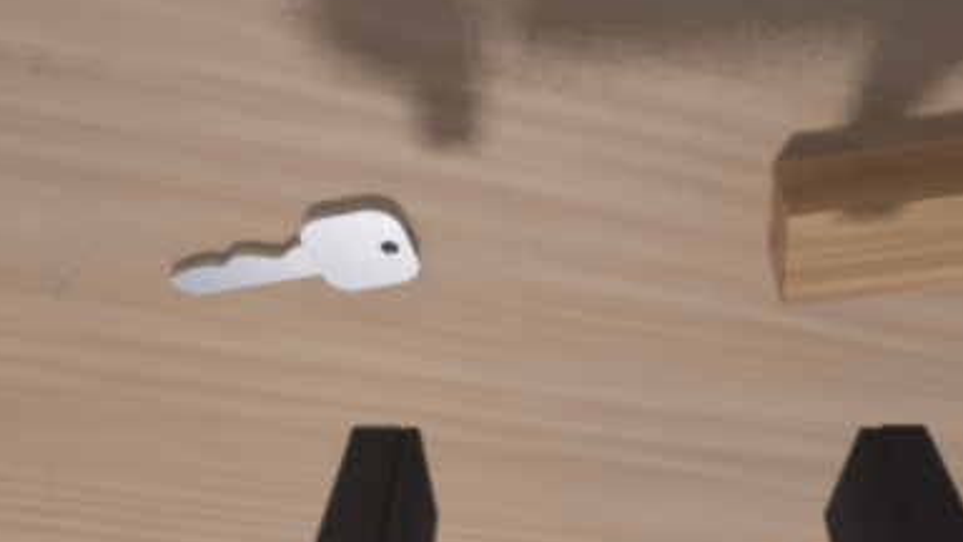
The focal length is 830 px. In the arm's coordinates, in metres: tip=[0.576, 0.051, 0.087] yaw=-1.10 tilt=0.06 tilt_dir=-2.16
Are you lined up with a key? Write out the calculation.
Key: pixel (322, 249)
Where the gripper would land: (609, 206)
Offset right in the picture ≈ -0.057 m
Offset up in the picture ≈ -0.006 m
Picture right, in the arm's axes = (cos(yaw), sin(yaw)) = (cos(-1.10), sin(-1.10)) = (0.454, -0.891)
Picture up, in the arm's axes = (-sin(yaw), cos(yaw)) = (0.891, 0.454)
Move = offset right · picture right + offset up · picture up = -0.057 · (0.454, -0.891) + (-0.006) · (0.891, 0.454) = (-0.031, 0.048) m
Target = tip + move = (0.576, 0.051) + (-0.031, 0.048) = (0.545, 0.099) m
Length of the move = √((-0.031)² + 0.048²) = 0.057 m
Lined up (within 0.02 m)? 0.057 ≥ 0.02, so no
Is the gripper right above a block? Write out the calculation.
Block: pixel (934, 214)
Where the gripper would land: (609, 206)
Offset right in the picture ≈ 0.057 m
Offset up in the picture ≈ 0.010 m
Picture right, in the arm's axes = (cos(yaw), sin(yaw)) = (cos(-1.10), sin(-1.10)) = (0.454, -0.891)
Picture up, in the arm's axes = (-sin(yaw), cos(yaw)) = (0.891, 0.454)
Move = offset right · picture right + offset up · picture up = 0.057 · (0.454, -0.891) + 0.010 · (0.891, 0.454) = (0.035, -0.046) m
Target = tip + move = (0.576, 0.051) + (0.035, -0.046) = (0.611, 0.005) m
Length of the move = √(0.035² + (-0.046)²) = 0.058 m
Lined up (within 0.02 m)? 0.058 ≥ 0.02, so no
